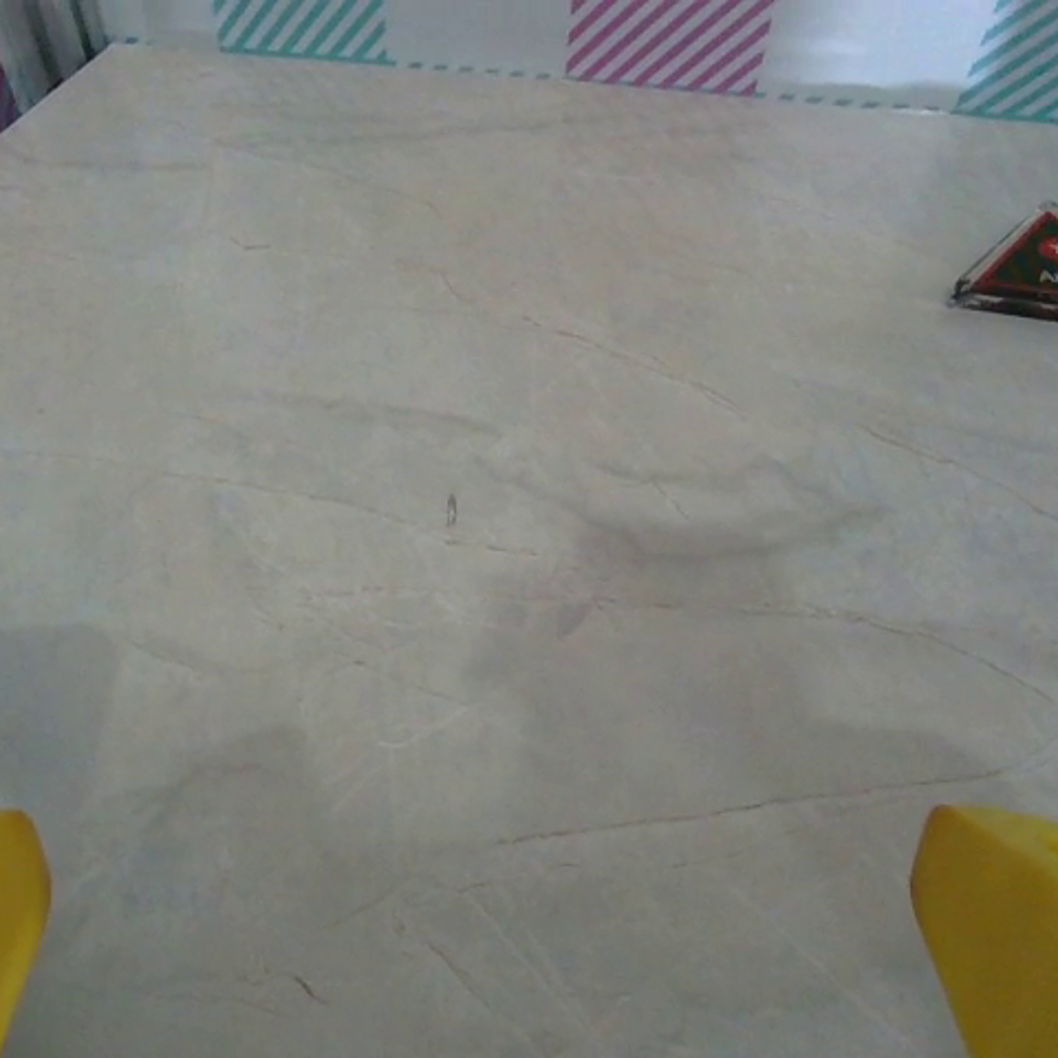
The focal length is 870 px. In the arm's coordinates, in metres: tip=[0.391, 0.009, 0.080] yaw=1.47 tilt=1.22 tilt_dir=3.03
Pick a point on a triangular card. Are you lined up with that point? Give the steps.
Triangular card: pixel (1052, 270)
Going straight down, the gripper lands at: (465, 1017)
Offset right in the picture ≈ 0.180 m
Offset up in the picture ≈ 0.203 m
Picture right, in the arm's axes = (cos(yaw), sin(yaw)) = (cos(1.47), sin(1.47)) = (0.101, 0.995)
Picture up, in the arm's axes = (-sin(yaw), cos(yaw)) = (-0.995, 0.101)
Move = offset right × picture right + offset up × picture up = 0.180 × (0.101, 0.995) + 0.203 × (-0.995, 0.101) = (-0.184, 0.200) m
New position = tip + move = (0.391, 0.009) + (-0.184, 0.200) = (0.207, 0.209) m
Distance to move = √((-0.184)² + 0.200²) = 0.272 m
Lined up (within 0.02 m)? 0.272 ≥ 0.02, so no
